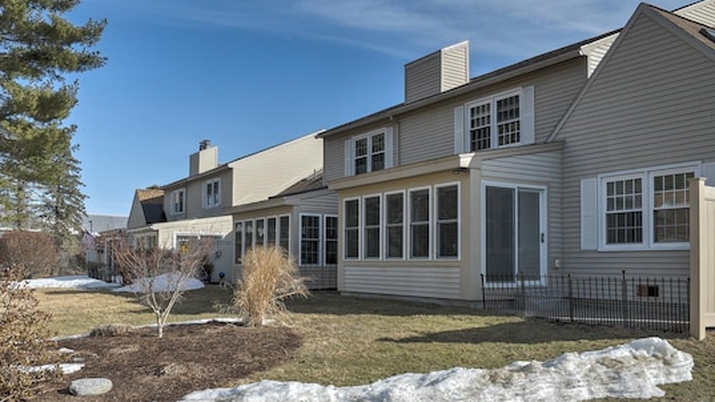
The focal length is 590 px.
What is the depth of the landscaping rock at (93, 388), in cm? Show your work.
Opposite edges: (68, 388), (113, 386)
True size ≈ 41.5 cm
Apparent size = √((113 - 68)² + (388 - 386)²) = 45 px
Depth = focal length · true size / apparent size = 590 · 41.5 / 45 = 544.1 cm
